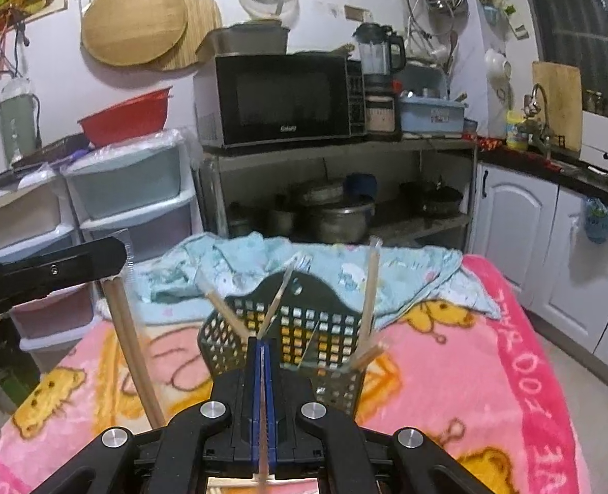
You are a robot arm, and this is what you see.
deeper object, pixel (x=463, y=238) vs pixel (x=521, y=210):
pixel (x=463, y=238)
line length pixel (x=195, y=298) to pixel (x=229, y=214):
603 millimeters
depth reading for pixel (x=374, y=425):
312 millimeters
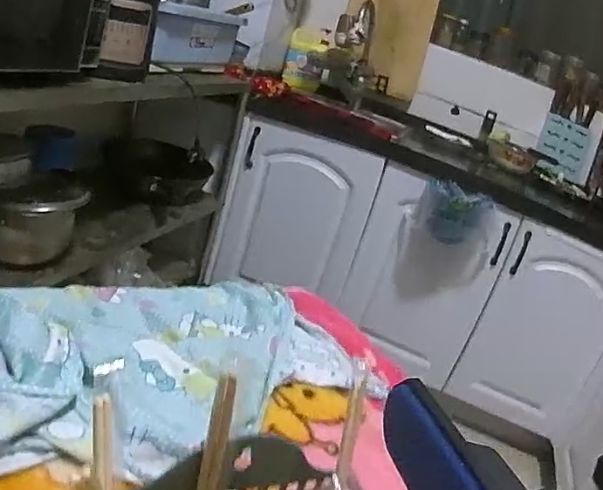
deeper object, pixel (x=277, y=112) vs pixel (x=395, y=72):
pixel (x=395, y=72)
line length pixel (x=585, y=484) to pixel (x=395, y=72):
1453 millimeters
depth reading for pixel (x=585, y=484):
1178 millimeters
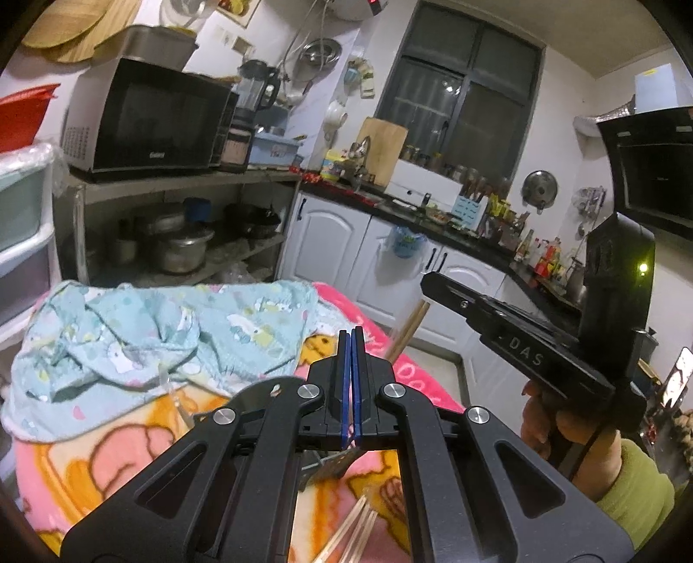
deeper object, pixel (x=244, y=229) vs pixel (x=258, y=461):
pixel (x=244, y=229)
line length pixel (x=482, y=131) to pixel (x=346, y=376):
2155 millimeters
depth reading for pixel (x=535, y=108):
1336 millimeters
